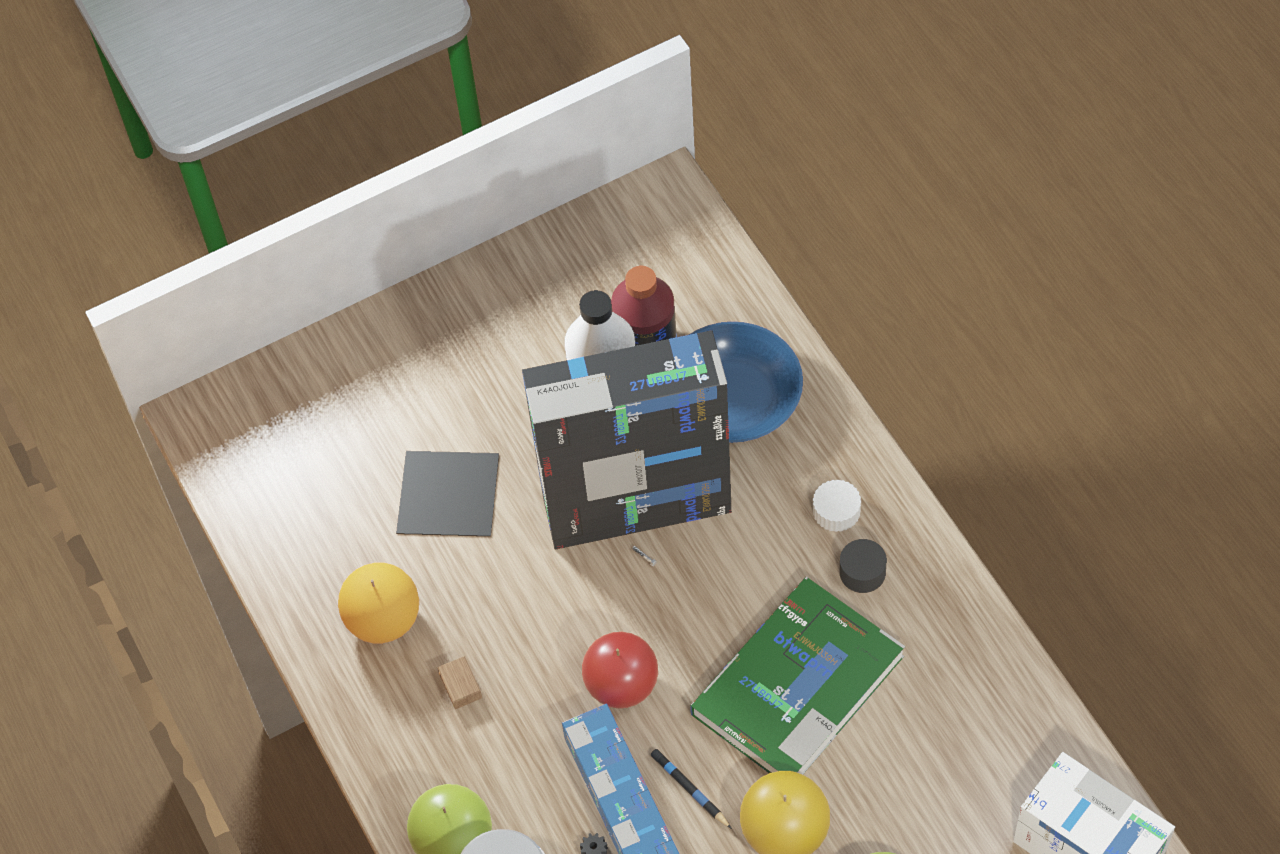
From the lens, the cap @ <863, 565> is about 2.4 meters away.
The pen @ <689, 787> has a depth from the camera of 2.3 meters.
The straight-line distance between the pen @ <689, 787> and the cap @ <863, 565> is 0.3 meters.
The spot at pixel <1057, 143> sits 3.7 meters from the camera.
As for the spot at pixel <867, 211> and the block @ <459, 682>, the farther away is the spot at pixel <867, 211>.
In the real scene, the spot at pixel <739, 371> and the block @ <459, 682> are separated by 0.4 meters, point to point.
